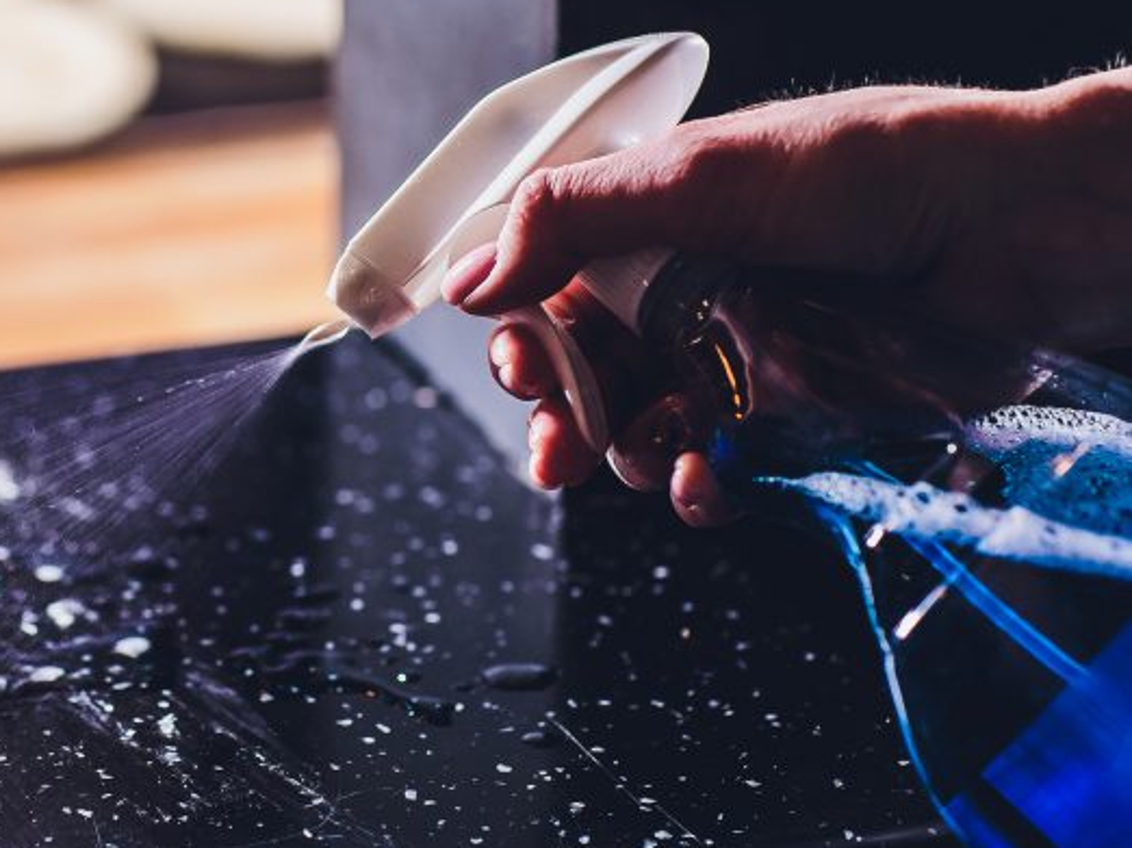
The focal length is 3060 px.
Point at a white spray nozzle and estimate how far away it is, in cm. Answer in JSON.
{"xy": [506, 161], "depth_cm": 59.4}
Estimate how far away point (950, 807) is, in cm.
56.3
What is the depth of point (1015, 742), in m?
0.55
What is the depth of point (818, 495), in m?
0.58
